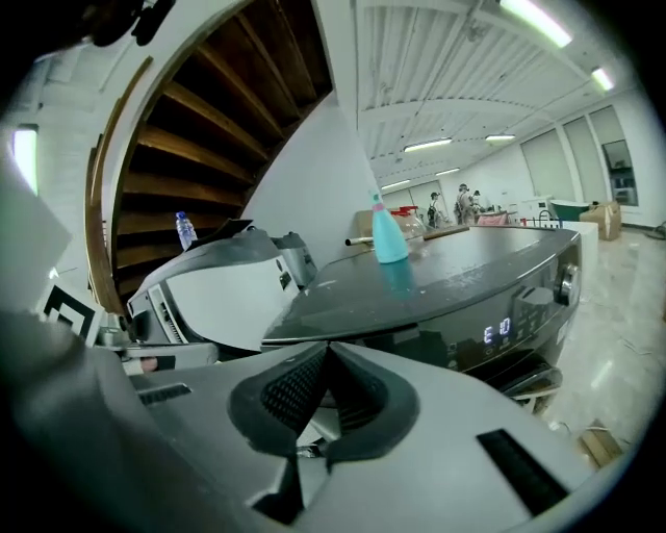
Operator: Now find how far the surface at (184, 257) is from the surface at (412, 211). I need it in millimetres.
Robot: Just about 1101 millimetres.
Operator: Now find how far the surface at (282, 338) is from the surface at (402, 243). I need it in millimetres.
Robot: Just about 330 millimetres.
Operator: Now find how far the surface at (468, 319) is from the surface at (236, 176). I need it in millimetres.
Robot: Just about 1697 millimetres.
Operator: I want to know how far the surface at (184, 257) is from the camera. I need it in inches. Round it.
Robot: 15 inches from the camera.
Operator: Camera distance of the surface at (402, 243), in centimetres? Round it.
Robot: It's about 37 centimetres away.
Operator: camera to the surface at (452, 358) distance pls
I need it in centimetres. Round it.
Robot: Approximately 14 centimetres.
